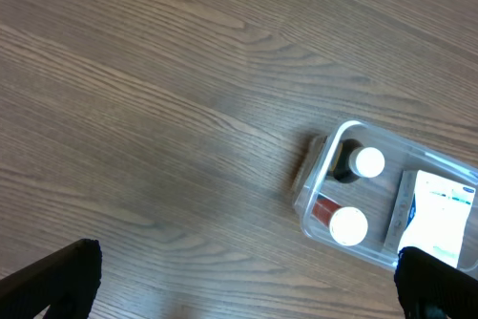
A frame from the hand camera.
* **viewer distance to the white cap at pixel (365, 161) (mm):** 301
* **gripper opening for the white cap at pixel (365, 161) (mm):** 34
